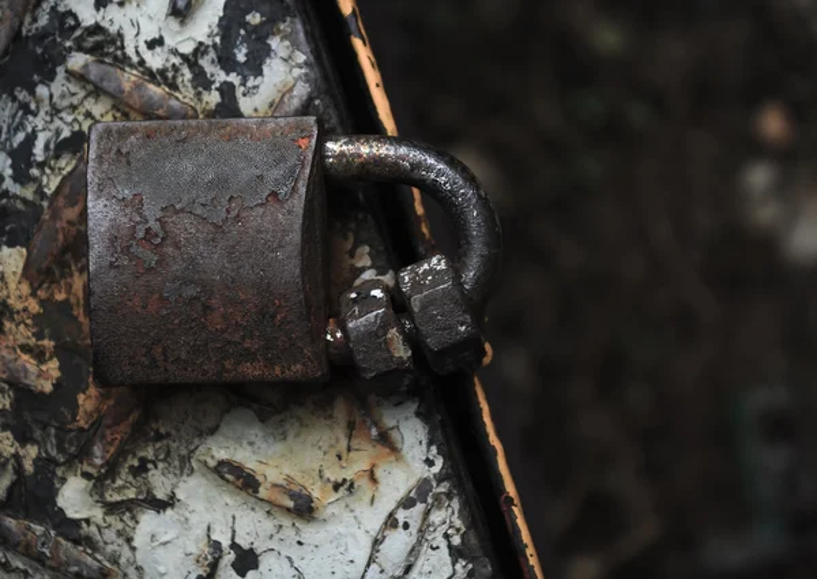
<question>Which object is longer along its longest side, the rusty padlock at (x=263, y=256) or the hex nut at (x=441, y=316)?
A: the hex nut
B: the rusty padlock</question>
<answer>B</answer>
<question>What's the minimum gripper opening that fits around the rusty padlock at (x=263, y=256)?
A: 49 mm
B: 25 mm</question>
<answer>A</answer>
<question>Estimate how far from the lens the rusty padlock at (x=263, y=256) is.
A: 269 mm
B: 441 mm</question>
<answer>A</answer>
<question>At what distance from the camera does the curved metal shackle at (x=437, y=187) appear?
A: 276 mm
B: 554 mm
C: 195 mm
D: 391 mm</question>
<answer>A</answer>
